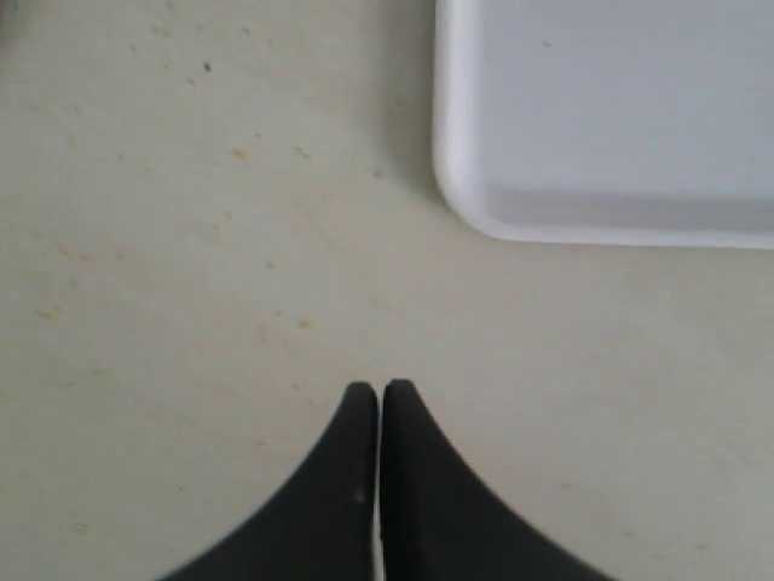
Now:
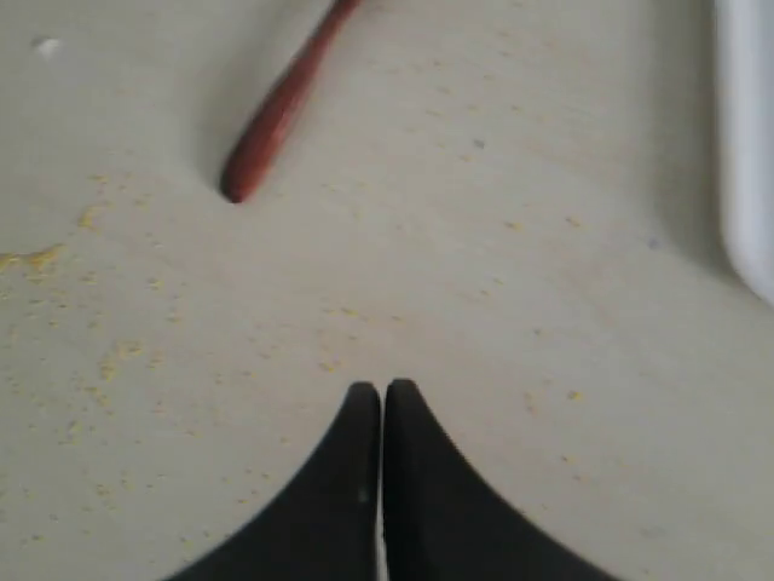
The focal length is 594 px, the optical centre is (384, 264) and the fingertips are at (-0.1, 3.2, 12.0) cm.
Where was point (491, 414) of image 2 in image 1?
[225, 350]
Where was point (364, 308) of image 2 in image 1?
[84, 245]
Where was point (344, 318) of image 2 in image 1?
[61, 260]
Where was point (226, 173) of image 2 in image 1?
out of view
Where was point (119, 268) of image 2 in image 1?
out of view
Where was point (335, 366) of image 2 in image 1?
[56, 314]
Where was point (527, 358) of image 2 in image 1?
[260, 292]
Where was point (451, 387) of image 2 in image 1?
[184, 327]
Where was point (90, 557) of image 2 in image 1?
out of view
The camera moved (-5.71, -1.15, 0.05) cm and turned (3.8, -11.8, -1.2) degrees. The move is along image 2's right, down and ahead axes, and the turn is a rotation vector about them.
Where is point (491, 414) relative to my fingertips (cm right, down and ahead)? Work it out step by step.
Match in image 1: (225, 350)
Lens distortion: small
Corrected for the turn = (225, 350) rotated by (-3.8, 11.8, 1.2) degrees = (348, 385)
Parallax in x = 348 - 491 = -143 px
Pixels from centre = 348 - 384 = -36 px
Depth = (focal length × move right - pixels from centre × move ahead) / parallax = (594 × (-5.71) - (-36) × 0.05) / (-143) = (-3391.74 - (-1.8)) / (-143) = -3389.94 / (-143) = 23.7 cm
Right of the camera = (x - centre x) × depth / focal length = (491 - 384) × 23.7 / 594 = 4.3 cm
Down from the camera = (y - centre y) × depth / focal length = (414 - 264) × 23.7 / 594 = 6.0 cm
Offset = (right, down, depth) - fingertips = (4.3, 6.0, 23.7) - (-0.1, 3.2, 12.0) = (4.4, 2.8, 11.7) cm
Between the fingers? no
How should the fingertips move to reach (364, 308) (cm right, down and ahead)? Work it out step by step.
Match in image 1: (84, 245)
Lens distortion: small
Corrected for the turn = (84, 245) rotated by (-3.8, 11.8, 1.2) degrees = (225, 280)
Parallax in x = 225 - 364 = -139 px
Pixels from centre = 225 - 384 = -159 px
Depth = (focal length × move right - pixels from centre × move ahead) / parallax = (594 × (-5.71) - (-159) × 0.05) / (-139) = (-3391.74 - (-7.95)) / (-139) = -3383.79 / (-139) = 24.3 cm
Right of the camera = (x - centre x) × depth / focal length = (364 - 384) × 24.3 / 594 = -0.8 cm
Down from the camera = (y - centre y) × depth / focal length = (308 - 264) × 24.3 / 594 = 1.8 cm
Offset = (right, down, depth) - fingertips = (-0.8, 1.8, 24.3) - (-0.1, 3.2, 12.0) = (-0.7, -1.4, 12.3) cm
Between the fingers? no
